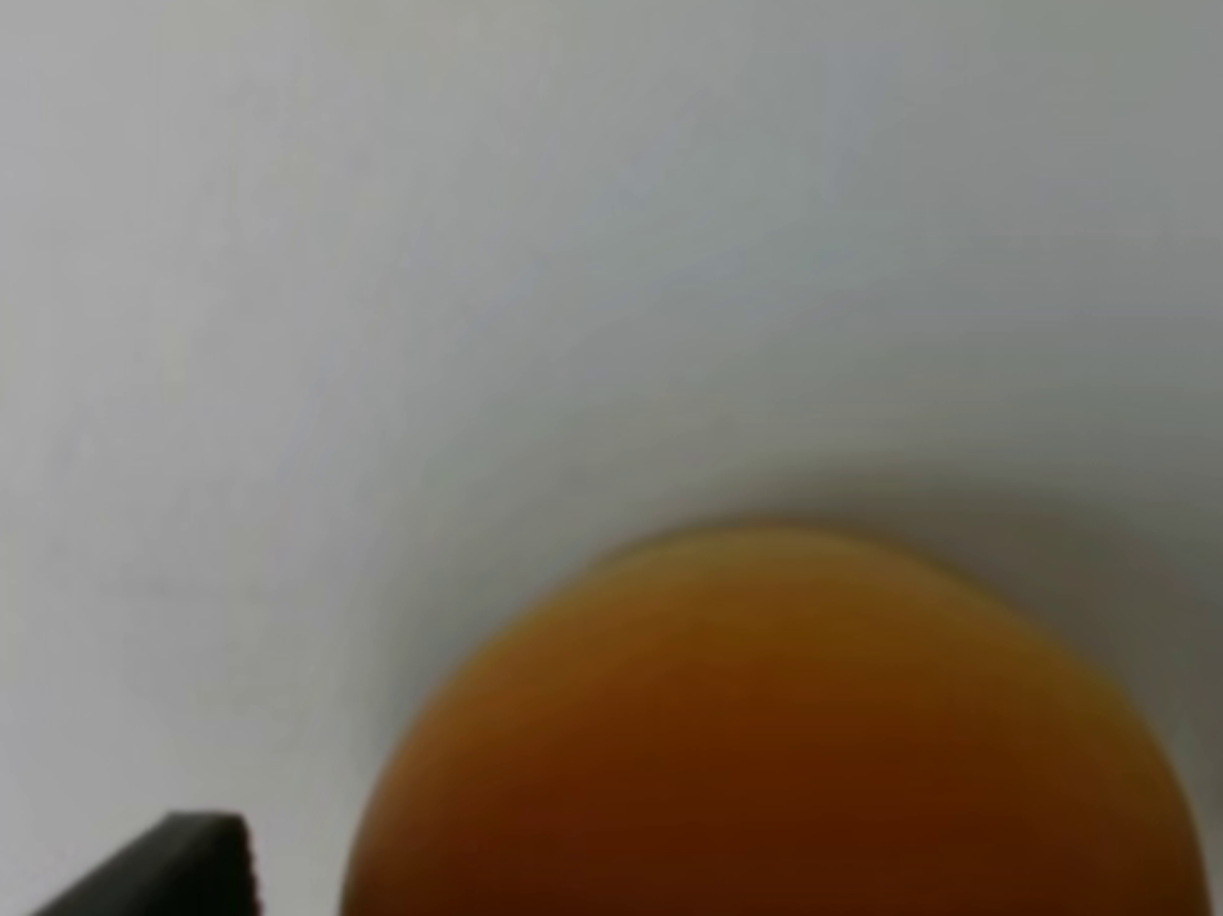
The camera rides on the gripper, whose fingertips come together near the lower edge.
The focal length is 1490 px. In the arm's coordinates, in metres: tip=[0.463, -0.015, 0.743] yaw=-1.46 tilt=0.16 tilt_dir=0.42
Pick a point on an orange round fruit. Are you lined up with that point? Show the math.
Orange round fruit: pixel (771, 810)
Spot straight below the gripper: (802, 883)
Gap right in the picture ≈ -0.002 m
Gap up in the picture ≈ 0.012 m
Picture right, in the arm's axes = (cos(yaw), sin(yaw)) = (cos(-1.46), sin(-1.46)) = (0.111, -0.994)
Picture up, in the arm's axes = (-sin(yaw), cos(yaw)) = (0.994, 0.111)
Move = gap right × picture right + gap up × picture up = -0.002 × (0.111, -0.994) + 0.012 × (0.994, 0.111) = (0.012, 0.003) m
Goal = tip + move = (0.463, -0.015) + (0.012, 0.003) = (0.475, -0.012) m
Distance to move = √(0.012² + 0.003²) = 0.012 m
Lined up (within 0.02 m)? 0.012 < 0.02, so yes
